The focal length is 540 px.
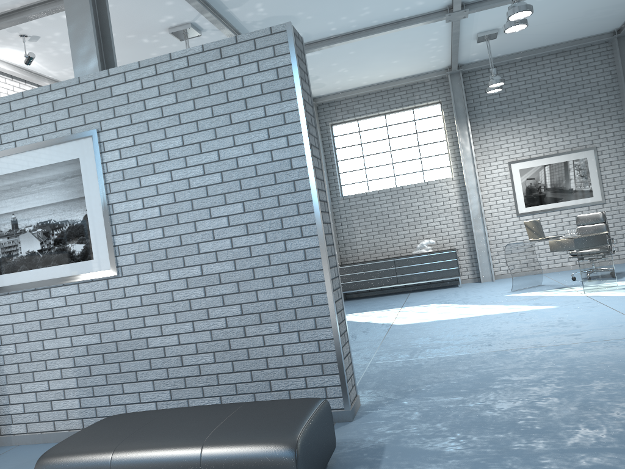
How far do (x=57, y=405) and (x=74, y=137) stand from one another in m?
1.89

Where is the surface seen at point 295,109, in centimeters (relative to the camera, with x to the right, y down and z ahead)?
(-10, -78, 338)

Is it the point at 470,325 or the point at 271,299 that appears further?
the point at 470,325

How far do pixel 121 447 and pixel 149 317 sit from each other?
1311mm

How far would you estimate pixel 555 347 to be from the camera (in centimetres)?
434

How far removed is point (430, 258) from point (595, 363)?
6082 millimetres

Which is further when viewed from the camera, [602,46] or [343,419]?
[602,46]

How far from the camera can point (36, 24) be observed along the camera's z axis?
236 inches

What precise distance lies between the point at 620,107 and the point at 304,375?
8775 millimetres

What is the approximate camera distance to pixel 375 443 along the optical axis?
2891 millimetres

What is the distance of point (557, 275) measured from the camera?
919 centimetres

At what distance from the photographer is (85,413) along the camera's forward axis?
12.4 ft

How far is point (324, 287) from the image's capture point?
3.34 m

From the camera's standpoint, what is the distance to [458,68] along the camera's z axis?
9.96 m

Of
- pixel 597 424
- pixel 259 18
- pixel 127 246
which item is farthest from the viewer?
pixel 259 18

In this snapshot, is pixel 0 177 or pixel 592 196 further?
pixel 592 196

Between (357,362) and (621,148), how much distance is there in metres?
7.32

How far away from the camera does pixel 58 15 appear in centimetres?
588

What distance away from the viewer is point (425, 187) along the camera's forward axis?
10.3 m

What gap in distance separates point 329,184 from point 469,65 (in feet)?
11.2

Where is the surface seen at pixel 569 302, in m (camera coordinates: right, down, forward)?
(3.02, 0.80, 6.35)

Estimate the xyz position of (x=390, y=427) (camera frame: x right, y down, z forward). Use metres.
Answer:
(0.45, 1.11, 3.10)

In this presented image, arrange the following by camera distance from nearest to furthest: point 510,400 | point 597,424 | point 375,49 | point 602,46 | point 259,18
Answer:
point 597,424
point 510,400
point 259,18
point 375,49
point 602,46
